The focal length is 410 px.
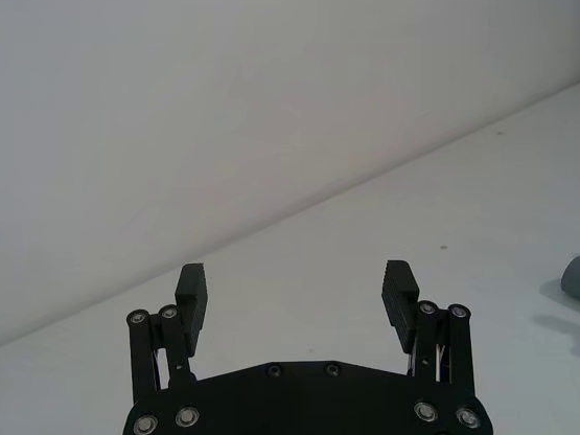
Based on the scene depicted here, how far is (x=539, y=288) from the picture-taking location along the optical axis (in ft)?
0.99

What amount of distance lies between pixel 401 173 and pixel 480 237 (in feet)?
0.47

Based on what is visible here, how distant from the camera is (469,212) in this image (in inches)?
15.55

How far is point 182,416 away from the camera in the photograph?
100 millimetres

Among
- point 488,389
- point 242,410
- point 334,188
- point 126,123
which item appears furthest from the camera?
point 334,188

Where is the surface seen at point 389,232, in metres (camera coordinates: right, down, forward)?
(0.092, 0.014, 0.382)

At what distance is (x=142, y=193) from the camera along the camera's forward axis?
0.36 meters

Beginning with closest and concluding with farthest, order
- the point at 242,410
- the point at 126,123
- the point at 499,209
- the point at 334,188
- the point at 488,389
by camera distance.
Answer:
the point at 242,410 → the point at 488,389 → the point at 126,123 → the point at 499,209 → the point at 334,188

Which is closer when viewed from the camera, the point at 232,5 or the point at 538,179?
the point at 232,5

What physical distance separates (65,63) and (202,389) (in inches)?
10.73

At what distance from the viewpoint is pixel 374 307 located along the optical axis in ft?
0.99

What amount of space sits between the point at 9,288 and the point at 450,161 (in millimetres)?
467

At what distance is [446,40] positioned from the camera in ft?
1.55

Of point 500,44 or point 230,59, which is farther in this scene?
point 500,44

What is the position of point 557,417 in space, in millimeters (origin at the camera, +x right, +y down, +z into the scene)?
(145, 108, 221)

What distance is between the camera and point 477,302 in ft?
0.97

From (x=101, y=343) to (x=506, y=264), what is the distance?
326 mm

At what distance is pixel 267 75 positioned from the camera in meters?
0.37

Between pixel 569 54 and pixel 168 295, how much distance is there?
627 mm

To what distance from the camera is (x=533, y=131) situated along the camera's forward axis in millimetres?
527

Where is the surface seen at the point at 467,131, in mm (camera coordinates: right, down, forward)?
(236, -114, 552)

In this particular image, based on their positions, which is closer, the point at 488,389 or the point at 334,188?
the point at 488,389

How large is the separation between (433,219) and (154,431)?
34.4cm
